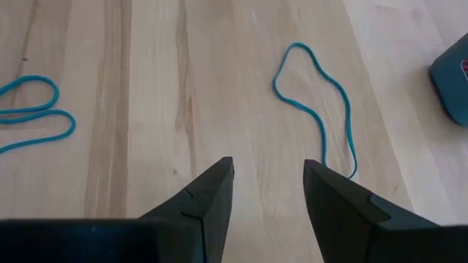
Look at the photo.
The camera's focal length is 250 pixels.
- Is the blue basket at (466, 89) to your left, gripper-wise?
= nope
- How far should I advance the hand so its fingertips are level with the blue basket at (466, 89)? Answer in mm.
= 155
